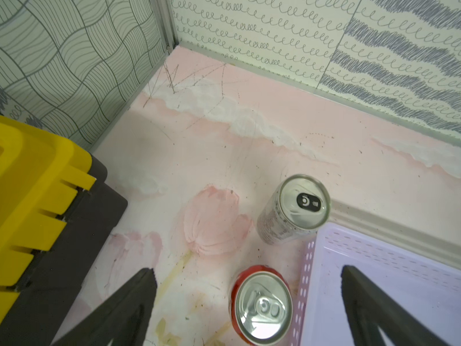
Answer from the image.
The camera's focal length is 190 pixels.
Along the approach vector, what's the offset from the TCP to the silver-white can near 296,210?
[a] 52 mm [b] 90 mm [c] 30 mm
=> b
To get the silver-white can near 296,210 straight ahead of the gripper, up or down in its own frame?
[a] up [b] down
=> b
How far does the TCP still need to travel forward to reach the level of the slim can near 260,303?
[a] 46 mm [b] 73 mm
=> a
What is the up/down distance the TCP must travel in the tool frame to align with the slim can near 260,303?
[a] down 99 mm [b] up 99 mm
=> a
